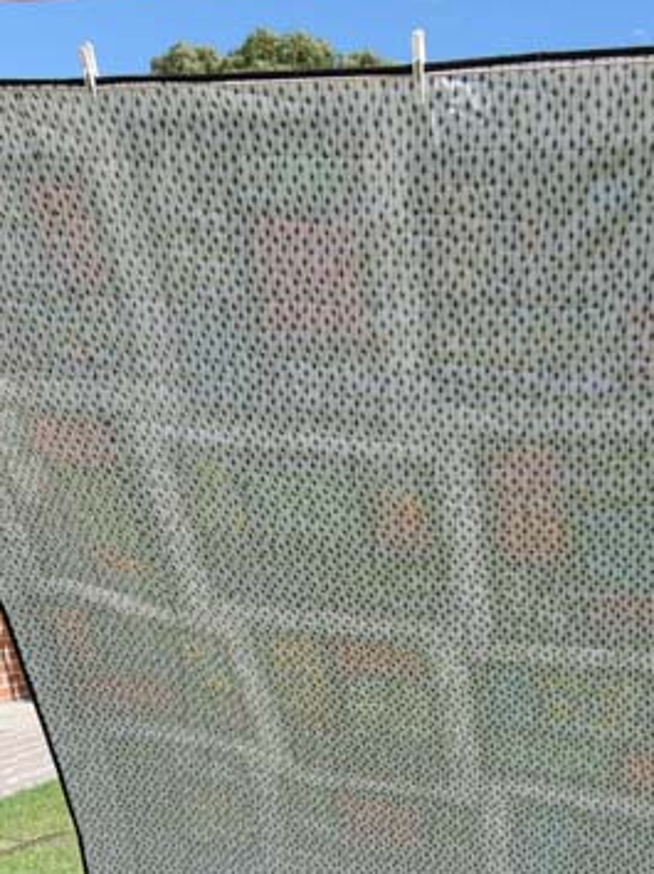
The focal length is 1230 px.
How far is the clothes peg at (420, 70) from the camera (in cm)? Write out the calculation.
Edge pixels: (418, 28), (420, 103)
True size ≈ 7.9 cm
Apparent size = √((420 − 418)² + (103 − 28)²) = 75 px
Depth = focal length × true size / apparent size = 1230 × 7.9 / 75 = 129.6 cm
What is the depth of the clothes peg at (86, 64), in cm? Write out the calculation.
Edge pixels: (85, 40), (95, 94)
True size ≈ 6.3 cm
Apparent size = √((95 − 85)² + (94 − 40)²) = 55 px
Depth = focal length × true size / apparent size = 1230 × 6.3 / 55 = 140.9 cm
